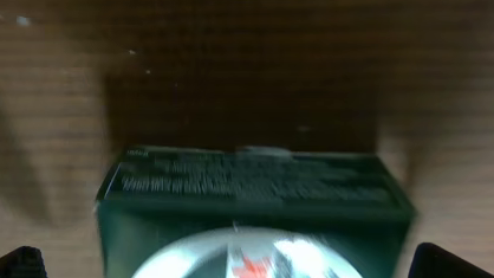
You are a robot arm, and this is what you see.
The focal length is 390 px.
Input: Measure the sideways offset of the green Zam-Buk box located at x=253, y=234 from the jaws. (Unit: centimetres) Use a full sentence.
Output: Measured left/right from the fingertips, the green Zam-Buk box sits 0.8 cm to the right.
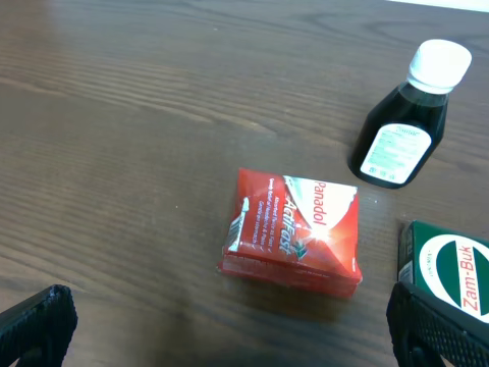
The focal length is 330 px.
Input: Measure the sideways offset of the green Zam-Buk box located at x=459, y=266 from the jaws. (Unit: centimetres) Use a full sentence.
Output: Measured left/right from the fingertips, the green Zam-Buk box located at x=459, y=266 sits 14.5 cm to the right.
